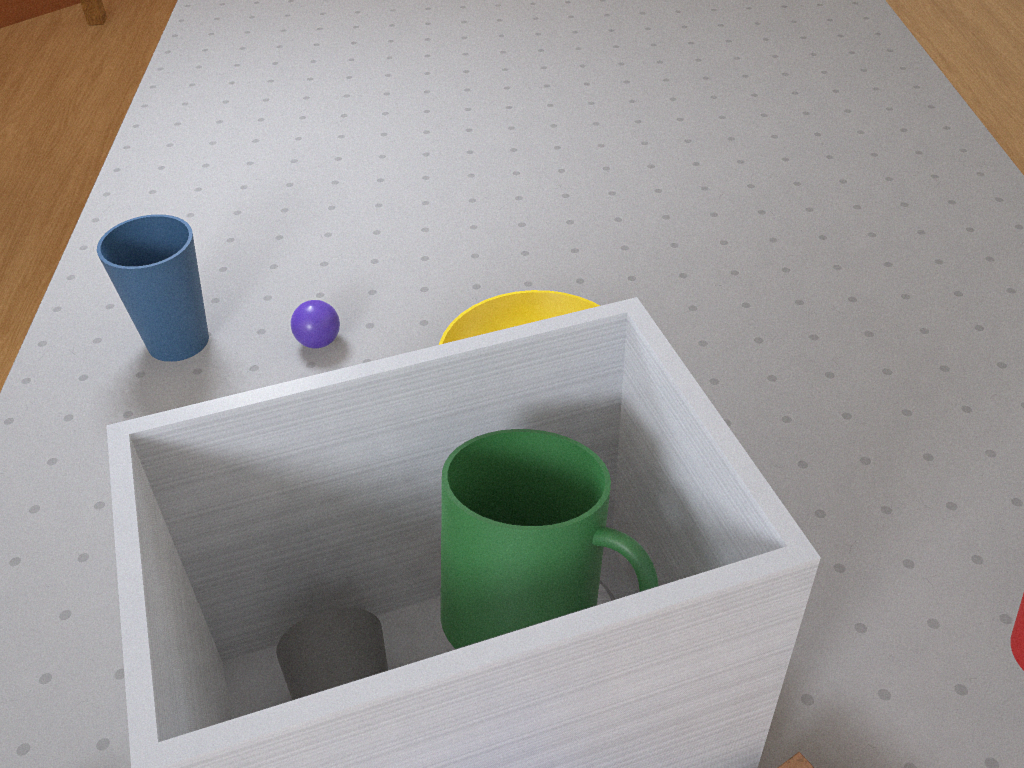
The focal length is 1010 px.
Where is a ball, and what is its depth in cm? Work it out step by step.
Location: (315, 324)
Opposite edges: (298, 307), (332, 341)
Apparent size = sqrt((332 - 298)^2 + (341 - 307)^2) = 48 px
Actual size ≈ 4.2 cm
Distance from the camera = focal length * actual size / apparent size = 1010 * 4.2 / 48 = 88.4 cm
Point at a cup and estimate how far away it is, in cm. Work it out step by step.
Location: (160, 285)
Opposite edges: (132, 218), (201, 350)
Apparent size = sqrt((201 - 132)^2 + (350 - 218)^2) = 149 px
Actual size ≈ 12.6 cm
Distance from the camera = focal length * actual size / apparent size = 1010 * 12.6 / 149 = 85.4 cm
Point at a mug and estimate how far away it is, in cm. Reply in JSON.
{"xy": [524, 560], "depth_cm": 49.9}
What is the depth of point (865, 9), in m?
1.389
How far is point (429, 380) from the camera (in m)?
0.567
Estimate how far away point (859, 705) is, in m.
0.640
